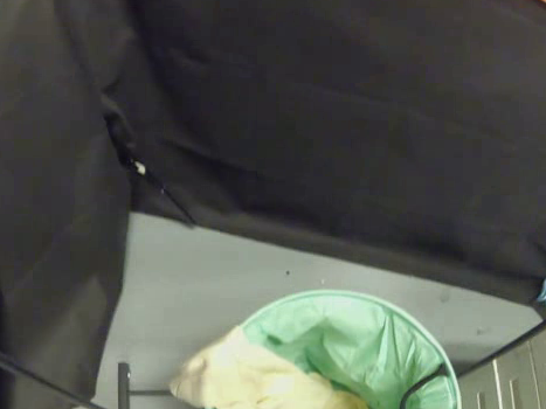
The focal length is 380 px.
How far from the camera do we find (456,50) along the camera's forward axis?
67.7 centimetres

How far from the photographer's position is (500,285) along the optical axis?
124.4 cm

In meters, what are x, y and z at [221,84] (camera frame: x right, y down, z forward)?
(-0.126, -0.339, 0.872)

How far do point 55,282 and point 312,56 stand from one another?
0.877 metres

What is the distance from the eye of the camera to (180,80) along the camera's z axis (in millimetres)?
876

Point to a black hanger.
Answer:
[429, 402]

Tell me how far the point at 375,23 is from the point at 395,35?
0.050m

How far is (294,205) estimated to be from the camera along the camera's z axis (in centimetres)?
117.1

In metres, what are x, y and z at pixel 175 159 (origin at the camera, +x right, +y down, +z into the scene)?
(-0.288, -0.162, 1.095)

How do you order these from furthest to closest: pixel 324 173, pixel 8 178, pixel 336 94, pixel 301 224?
pixel 301 224
pixel 324 173
pixel 336 94
pixel 8 178

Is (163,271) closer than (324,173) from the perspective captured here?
No

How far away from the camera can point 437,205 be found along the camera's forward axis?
1.041 metres

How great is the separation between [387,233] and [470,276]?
0.414 metres

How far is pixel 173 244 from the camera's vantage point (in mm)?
1343

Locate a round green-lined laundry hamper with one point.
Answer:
(365, 338)

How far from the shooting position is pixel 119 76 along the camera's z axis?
0.856 m

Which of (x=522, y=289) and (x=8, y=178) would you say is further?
(x=522, y=289)

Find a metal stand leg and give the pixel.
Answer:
[123, 408]

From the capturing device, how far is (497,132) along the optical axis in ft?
2.643

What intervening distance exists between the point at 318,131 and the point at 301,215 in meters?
0.372
